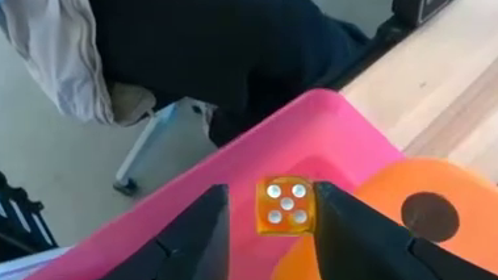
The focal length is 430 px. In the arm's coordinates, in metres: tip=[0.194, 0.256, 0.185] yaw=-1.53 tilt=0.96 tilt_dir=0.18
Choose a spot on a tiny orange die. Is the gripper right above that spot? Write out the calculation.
Tiny orange die: pixel (285, 205)
Going straight down, the gripper lands at: (279, 207)
Gap right in the image ≈ 0.002 m
Gap up in the image ≈ -0.001 m
Image right, in the arm's axes = (cos(yaw), sin(yaw)) = (cos(-1.53), sin(-1.53)) = (0.041, -0.999)
Image up, in the arm's axes = (-sin(yaw), cos(yaw)) = (0.999, 0.041)
Move = gap right × image right + gap up × image up = 0.002 × (0.041, -0.999) + (-0.001) × (0.999, 0.041) = (-0.001, -0.002) m
Goal = tip + move = (0.194, 0.256) + (-0.001, -0.002) = (0.193, 0.254) m
Length of the move = √((-0.001)² + (-0.002)²) = 0.002 m
Lined up (within 0.02 m)? 0.002 < 0.02, so yes
